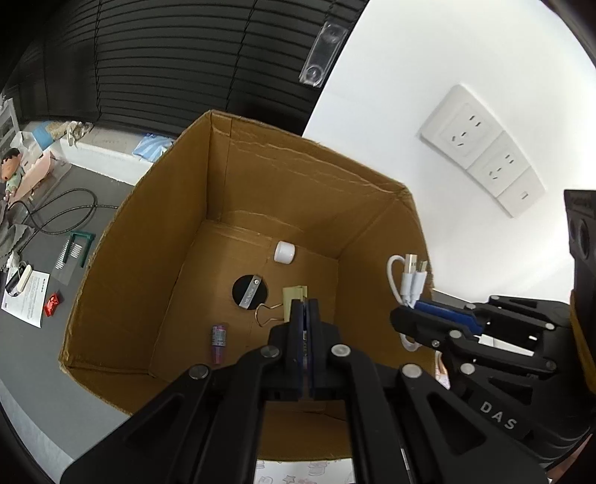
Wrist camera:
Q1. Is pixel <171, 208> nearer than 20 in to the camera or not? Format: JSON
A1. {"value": true}

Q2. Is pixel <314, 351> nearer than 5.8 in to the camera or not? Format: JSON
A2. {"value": true}

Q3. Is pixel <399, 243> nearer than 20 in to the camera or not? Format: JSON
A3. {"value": true}

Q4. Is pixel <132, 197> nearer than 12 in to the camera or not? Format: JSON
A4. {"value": true}

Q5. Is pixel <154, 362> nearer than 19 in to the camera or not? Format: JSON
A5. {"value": true}

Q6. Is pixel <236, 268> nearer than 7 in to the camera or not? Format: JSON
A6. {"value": false}

